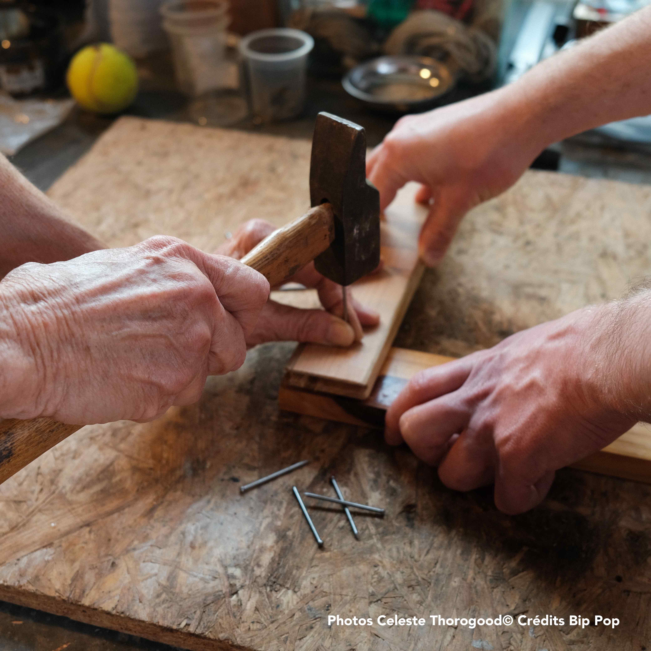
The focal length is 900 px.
Calculate the distance from the yellow tennis ball at (102, 79) to the metal bowl at (400, 83). -> Straight-line distance, the yellow tennis ball at (102, 79) to the metal bowl at (400, 83): 29.6 centimeters.
What size is the rusty hammer head along its longest edge? -> The length of the rusty hammer head is about 10.0 centimeters.
How much jaw opening does the yellow tennis ball require? -> From the image, the width of the yellow tennis ball is estimated at 6.7 centimeters.
How much distance lies between the rusty hammer head at (345, 198) and the plastic bucket at (276, 71), point to point? -> The distance separating the rusty hammer head at (345, 198) and the plastic bucket at (276, 71) is roughly 39.4 centimeters.
what length is the plastic bucket at (276, 71) -> The longest side of the plastic bucket at (276, 71) is approximately 9.3 centimeters.
Please estimate the real-world length of the metal bowl, taking its longest visible dimension. -> At its longest, the metal bowl measures roughly 11.2 centimeters.
